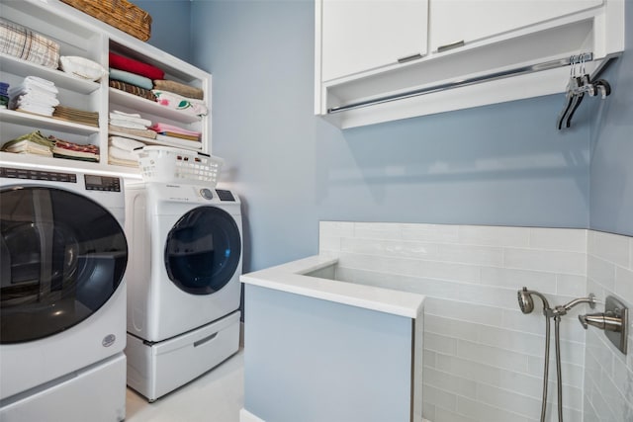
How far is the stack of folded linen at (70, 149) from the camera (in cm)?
166.9
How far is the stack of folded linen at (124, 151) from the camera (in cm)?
186.7
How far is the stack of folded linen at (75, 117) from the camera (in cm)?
166.8
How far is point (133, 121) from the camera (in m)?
1.917
